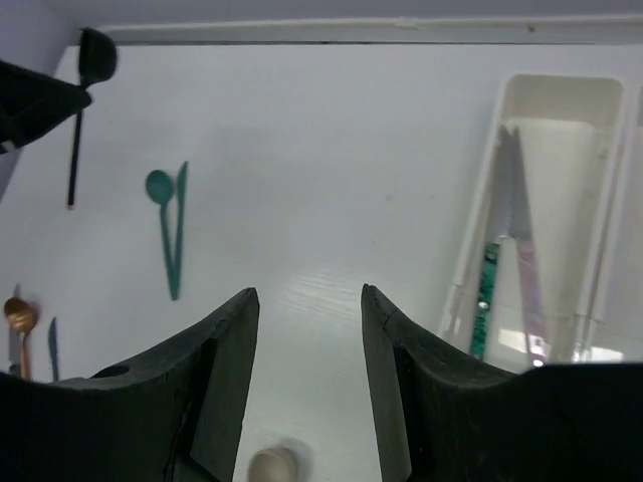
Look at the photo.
<question>depth check: pixel column 442, row 323 beyond pixel column 339, row 290?</question>
<answer>No</answer>
<question>depth check: pixel column 573, row 333 beyond pixel column 154, row 364?</question>
<answer>Yes</answer>
<question>depth check: pixel column 393, row 289 beyond pixel column 122, row 171?</question>
<answer>No</answer>
